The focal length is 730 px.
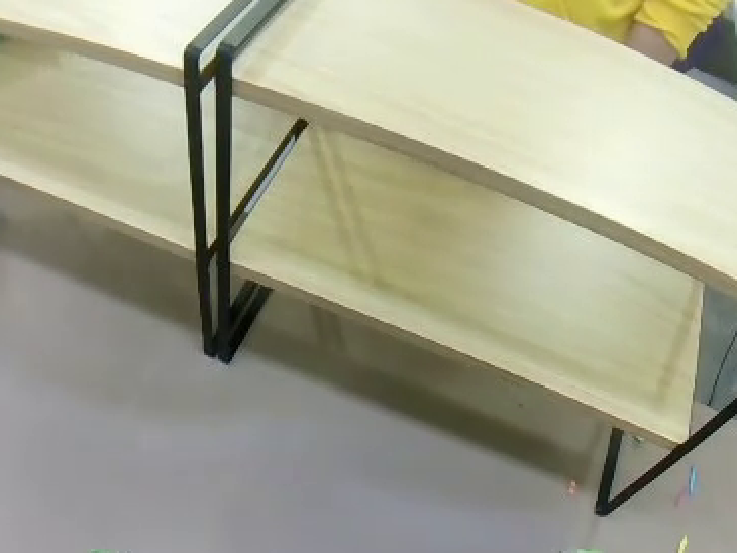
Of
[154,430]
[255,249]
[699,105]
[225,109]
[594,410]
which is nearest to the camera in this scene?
[225,109]

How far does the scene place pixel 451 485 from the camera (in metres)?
0.654

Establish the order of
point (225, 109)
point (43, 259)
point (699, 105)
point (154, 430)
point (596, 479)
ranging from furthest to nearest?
point (43, 259) > point (596, 479) > point (154, 430) > point (699, 105) > point (225, 109)

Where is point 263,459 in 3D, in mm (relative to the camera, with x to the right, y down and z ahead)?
(-95, 165, 640)

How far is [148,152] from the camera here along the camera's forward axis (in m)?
0.621

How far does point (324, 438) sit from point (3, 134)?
41.7 cm

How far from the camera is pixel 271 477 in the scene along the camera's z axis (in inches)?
24.83

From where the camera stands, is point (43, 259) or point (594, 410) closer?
point (594, 410)

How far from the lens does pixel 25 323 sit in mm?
676

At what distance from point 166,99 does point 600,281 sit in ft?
1.412

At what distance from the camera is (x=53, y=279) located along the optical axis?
71.3 cm

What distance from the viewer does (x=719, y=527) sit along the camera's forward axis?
26.30 inches

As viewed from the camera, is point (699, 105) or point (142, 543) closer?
point (699, 105)

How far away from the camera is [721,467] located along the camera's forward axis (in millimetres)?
712

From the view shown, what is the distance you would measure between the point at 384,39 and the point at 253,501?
402mm

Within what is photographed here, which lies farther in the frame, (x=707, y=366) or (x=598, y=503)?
(x=707, y=366)

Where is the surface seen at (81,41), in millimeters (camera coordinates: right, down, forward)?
(-182, -157, 431)

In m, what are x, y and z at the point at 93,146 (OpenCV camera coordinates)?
(-0.243, -0.122, 0.615)

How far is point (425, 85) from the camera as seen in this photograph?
441 millimetres

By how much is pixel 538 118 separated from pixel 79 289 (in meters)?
0.496

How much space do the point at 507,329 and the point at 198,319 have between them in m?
0.315

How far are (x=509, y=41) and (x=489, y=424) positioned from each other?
37.5 cm

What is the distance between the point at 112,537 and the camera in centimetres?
57.2
